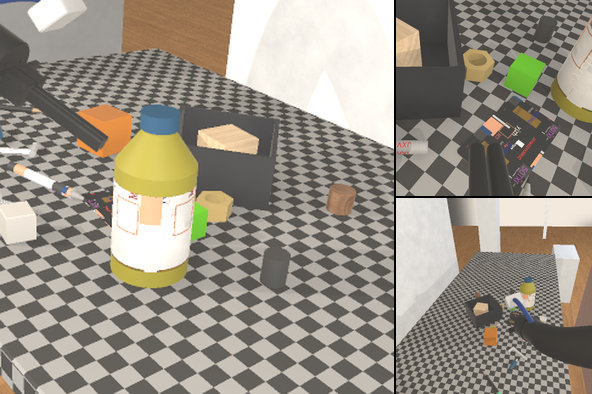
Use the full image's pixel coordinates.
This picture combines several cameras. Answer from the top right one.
**Question:** Check whether the cap at pixel x=545, y=29 lies at a greater depth than the nut at pixel x=478, y=60.
**Answer:** yes

**Question:** how far is it the card at pixel x=515, y=138 to the nut at pixel x=478, y=60
**Answer:** distance from the card at pixel x=515, y=138 to the nut at pixel x=478, y=60 is roughly 9.7 cm

**Question:** Tell which is farther away: the battery at pixel x=397, y=147 or the card at pixel x=515, y=138.
**Answer:** Ranking the battery at pixel x=397, y=147 and the card at pixel x=515, y=138 by depth, the farther comes out as the card.

**Question:** Find the depth of the block at pixel x=524, y=74.
**Answer:** Along the camera's viewing axis, the block at pixel x=524, y=74 is 20.0 cm out.

**Question:** I need to know if pixel x=575, y=189 is closer than 40 cm to the camera.
**Answer:** yes

**Question:** Pixel x=459, y=5 is less than 70 cm from camera, true?
**Answer:** yes

**Question:** When you look at this photo, can you tell me which of the two, pixel x=566, y=114 or pixel x=406, y=182, is positioned farther away from the camera that took it?
**Answer:** Comparing how far pixel x=566, y=114 and pixel x=406, y=182 are from the camera, the farther is pixel x=566, y=114.

